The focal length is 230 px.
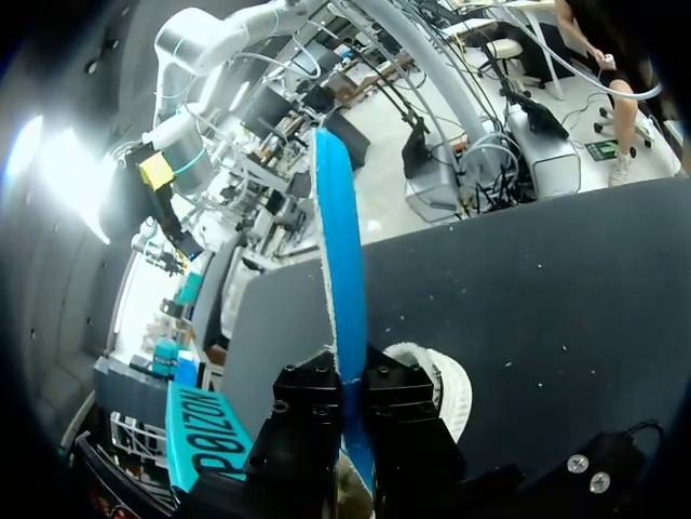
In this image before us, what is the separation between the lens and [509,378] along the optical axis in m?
0.120

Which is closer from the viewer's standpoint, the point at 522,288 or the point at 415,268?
the point at 522,288

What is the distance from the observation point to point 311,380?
2.92 inches

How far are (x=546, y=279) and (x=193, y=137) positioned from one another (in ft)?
1.801

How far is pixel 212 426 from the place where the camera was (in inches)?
11.19

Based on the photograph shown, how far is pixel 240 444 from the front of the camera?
0.265 metres

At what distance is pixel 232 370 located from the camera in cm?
47.6

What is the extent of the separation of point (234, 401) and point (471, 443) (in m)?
0.493

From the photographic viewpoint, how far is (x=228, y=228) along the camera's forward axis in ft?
12.674

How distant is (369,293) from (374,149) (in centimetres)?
215.9

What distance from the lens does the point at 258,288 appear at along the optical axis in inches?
21.21

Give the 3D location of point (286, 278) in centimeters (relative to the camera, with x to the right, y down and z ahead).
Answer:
(-13.0, 2.3, 43.9)

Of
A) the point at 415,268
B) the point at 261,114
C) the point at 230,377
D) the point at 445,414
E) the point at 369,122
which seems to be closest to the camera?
the point at 445,414

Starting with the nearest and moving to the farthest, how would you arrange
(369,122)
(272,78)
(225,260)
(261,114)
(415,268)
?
(415,268) → (225,260) → (261,114) → (369,122) → (272,78)

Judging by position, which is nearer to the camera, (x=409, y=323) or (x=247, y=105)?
(x=409, y=323)

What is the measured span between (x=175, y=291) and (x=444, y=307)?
455.9 cm

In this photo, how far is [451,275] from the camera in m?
0.194

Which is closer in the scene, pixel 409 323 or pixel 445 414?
pixel 445 414

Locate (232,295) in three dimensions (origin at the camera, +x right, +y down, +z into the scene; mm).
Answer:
(-678, 165, 1161)

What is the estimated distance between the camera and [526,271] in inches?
5.62

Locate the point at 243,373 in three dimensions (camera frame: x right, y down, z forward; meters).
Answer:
(-0.239, 0.234, 0.421)

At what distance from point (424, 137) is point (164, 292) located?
14.855 ft

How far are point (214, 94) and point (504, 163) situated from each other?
16.891ft
